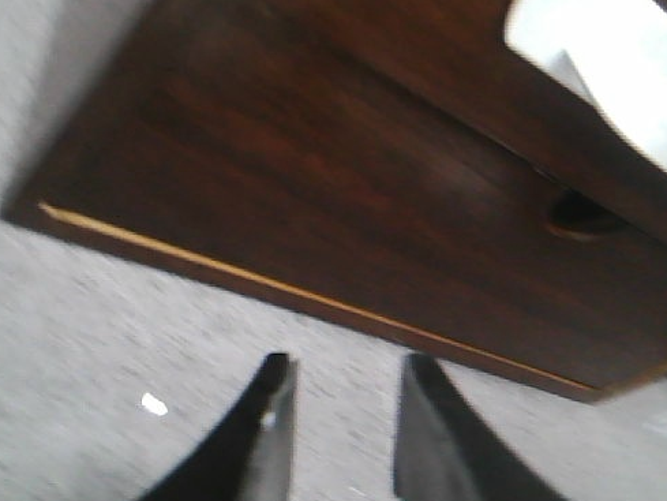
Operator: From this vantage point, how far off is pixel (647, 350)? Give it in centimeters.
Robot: 34.2
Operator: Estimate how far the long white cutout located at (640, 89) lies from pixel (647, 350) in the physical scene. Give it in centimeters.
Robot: 21.4
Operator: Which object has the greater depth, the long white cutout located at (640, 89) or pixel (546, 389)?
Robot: pixel (546, 389)
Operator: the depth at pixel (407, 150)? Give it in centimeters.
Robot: 20.5
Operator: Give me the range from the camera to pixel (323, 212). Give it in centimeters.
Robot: 22.6
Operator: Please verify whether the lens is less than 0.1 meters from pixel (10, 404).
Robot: nope
